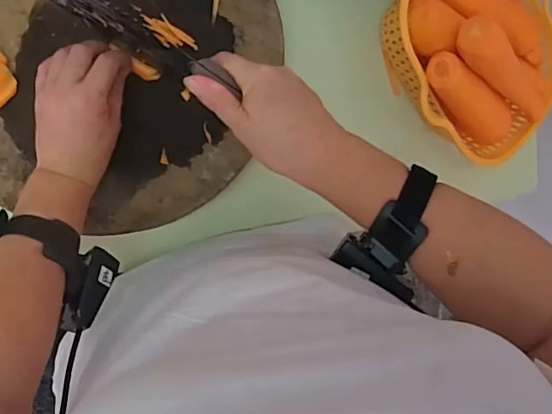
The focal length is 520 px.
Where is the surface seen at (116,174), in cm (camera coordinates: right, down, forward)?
(-14.9, -3.1, 46.9)

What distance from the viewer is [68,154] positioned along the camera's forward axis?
1.302ft

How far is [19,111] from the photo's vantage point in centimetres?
41.5

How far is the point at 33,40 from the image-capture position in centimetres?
40.9

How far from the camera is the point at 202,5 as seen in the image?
0.456 metres

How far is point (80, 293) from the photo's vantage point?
381 mm

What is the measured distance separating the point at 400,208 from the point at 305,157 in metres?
0.079

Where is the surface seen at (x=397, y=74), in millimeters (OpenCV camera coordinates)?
(141, -140, 552)

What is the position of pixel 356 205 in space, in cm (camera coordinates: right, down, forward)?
(5.8, -0.1, 36.7)

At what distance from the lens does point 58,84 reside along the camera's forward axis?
1.246 feet

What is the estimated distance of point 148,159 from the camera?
476 mm

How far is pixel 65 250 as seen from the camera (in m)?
0.366

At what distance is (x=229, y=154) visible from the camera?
1.608 feet
